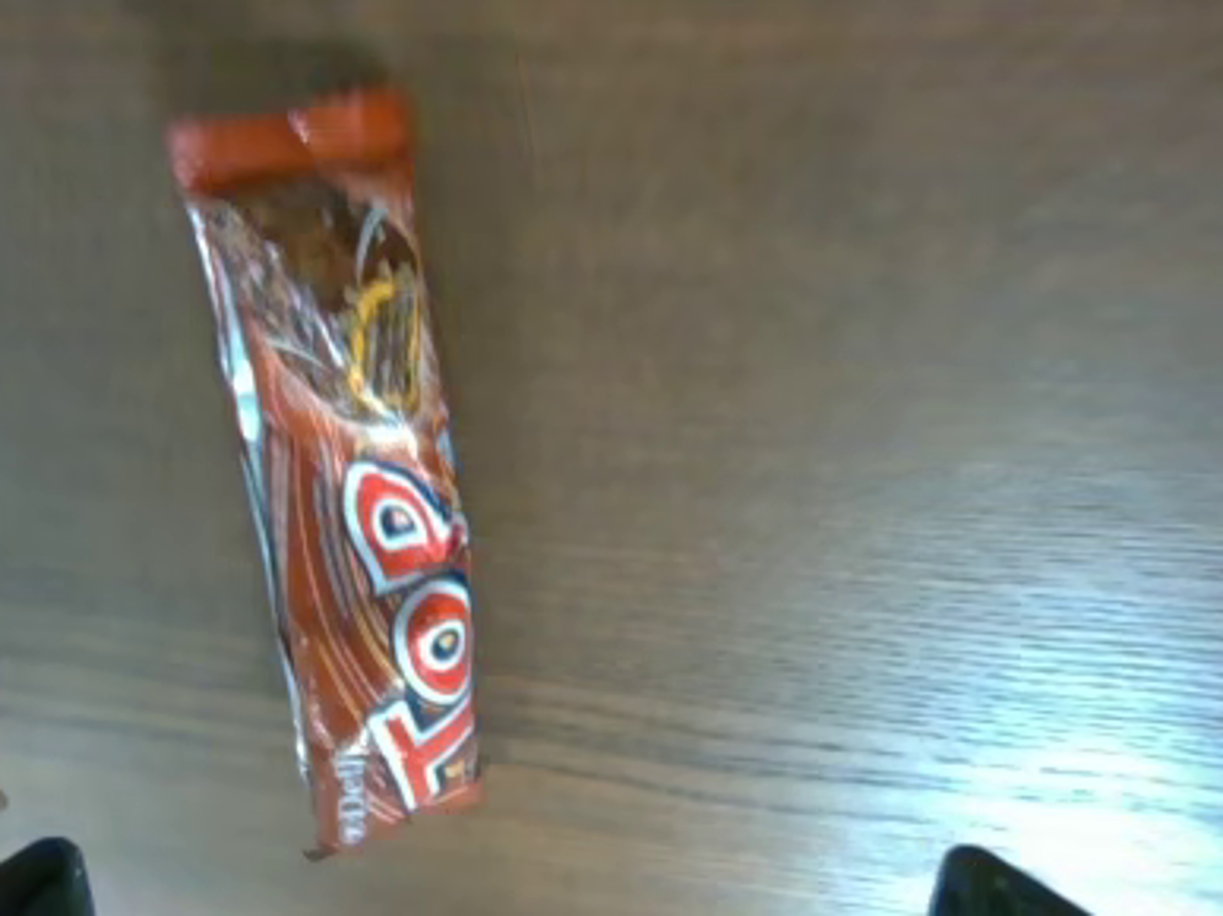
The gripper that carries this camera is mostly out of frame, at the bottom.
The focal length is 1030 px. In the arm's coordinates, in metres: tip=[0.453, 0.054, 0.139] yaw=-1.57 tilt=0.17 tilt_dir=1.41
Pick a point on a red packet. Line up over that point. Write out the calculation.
Red packet: at (295, 178)
Where the gripper would land: (620, 418)
Offset right in the image ≈ -0.062 m
Offset up in the image ≈ 0.053 m
Image right, in the arm's axes = (cos(yaw), sin(yaw)) = (cos(-1.57), sin(-1.57)) = (0.001, -1.000)
Image up, in the arm's axes = (-sin(yaw), cos(yaw)) = (1.000, 0.001)
Move = offset right × image right + offset up × image up = -0.062 × (0.001, -1.000) + 0.053 × (1.000, 0.001) = (0.053, 0.062) m
Goal = tip + move = (0.453, 0.054) + (0.053, 0.062) = (0.506, 0.116) m
Distance to move = √(0.053² + 0.062²) = 0.082 m
Lined up to begin with (within 0.02 m)? 0.082 ≥ 0.02, so no
